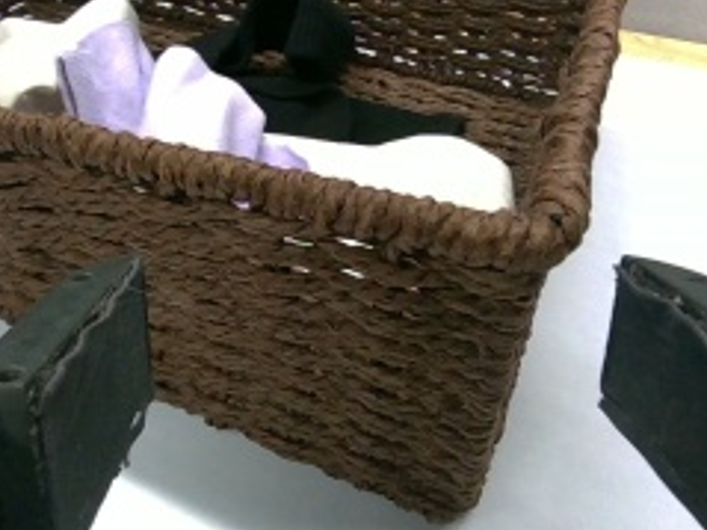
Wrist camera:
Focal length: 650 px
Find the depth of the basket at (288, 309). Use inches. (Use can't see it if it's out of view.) About 6.1 inches
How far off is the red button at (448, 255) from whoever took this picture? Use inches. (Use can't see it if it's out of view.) can't see it
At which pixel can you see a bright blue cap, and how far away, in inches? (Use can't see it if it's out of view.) can't see it
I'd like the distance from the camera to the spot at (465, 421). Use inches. About 6.2 inches
